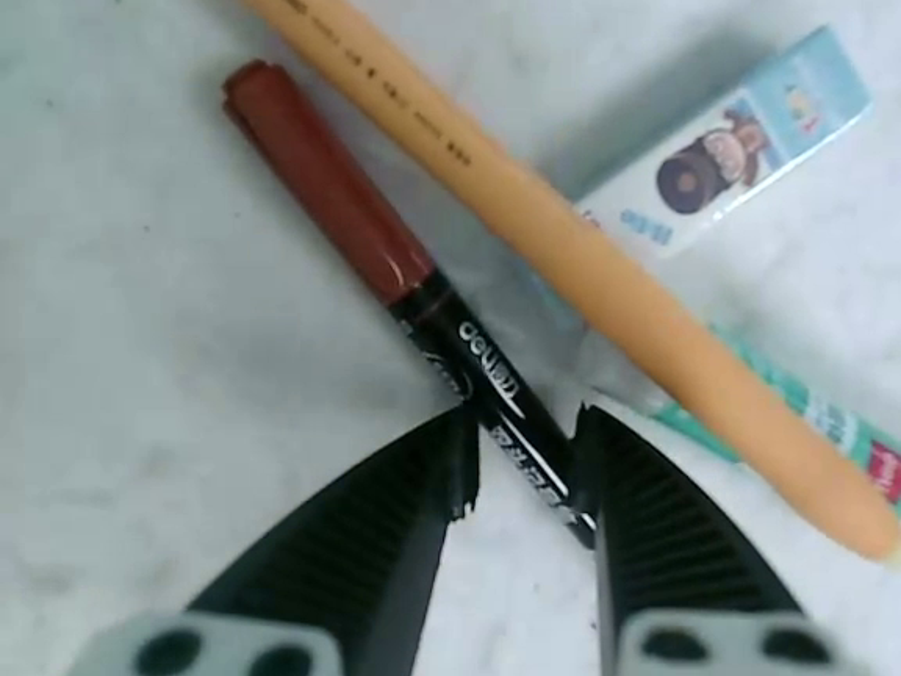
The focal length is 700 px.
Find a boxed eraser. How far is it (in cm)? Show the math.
Location: (804, 94)
Edge pixels: (612, 235), (850, 63)
Apparent size = √((850 - 612)² + (235 - 63)²) = 294 px
Actual size ≈ 4.4 cm
Distance = focal length · actual size / apparent size = 700 · 4.4 / 294 = 10.5 cm
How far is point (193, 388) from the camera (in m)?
0.134
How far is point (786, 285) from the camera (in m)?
0.146
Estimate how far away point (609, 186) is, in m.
0.107
